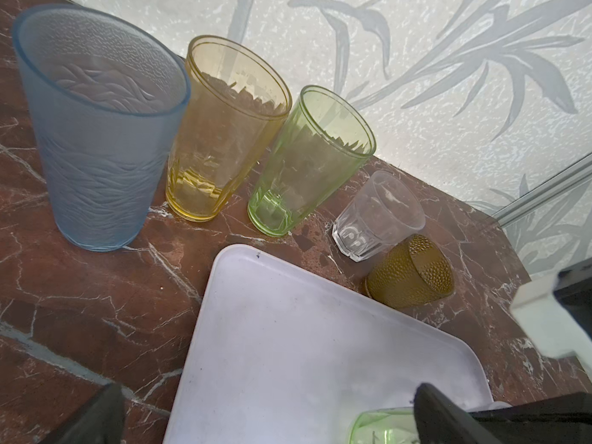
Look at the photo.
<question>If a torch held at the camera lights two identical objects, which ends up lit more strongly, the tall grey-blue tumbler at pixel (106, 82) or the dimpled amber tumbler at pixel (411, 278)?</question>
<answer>The tall grey-blue tumbler.</answer>
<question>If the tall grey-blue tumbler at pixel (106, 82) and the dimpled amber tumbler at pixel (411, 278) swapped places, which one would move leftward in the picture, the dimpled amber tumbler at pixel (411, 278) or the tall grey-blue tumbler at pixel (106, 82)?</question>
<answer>The dimpled amber tumbler.</answer>
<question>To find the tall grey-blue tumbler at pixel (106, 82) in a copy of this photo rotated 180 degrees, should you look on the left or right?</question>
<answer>Right.</answer>
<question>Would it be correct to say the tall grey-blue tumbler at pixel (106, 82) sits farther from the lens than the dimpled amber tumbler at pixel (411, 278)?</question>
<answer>No.</answer>
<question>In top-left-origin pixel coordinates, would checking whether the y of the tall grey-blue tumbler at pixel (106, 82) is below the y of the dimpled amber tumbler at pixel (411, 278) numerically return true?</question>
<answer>Yes.</answer>
